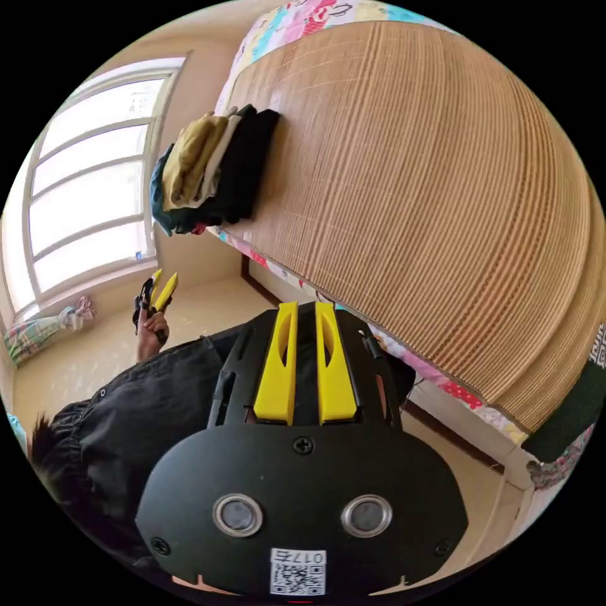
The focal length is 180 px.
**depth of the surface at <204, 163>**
282 mm

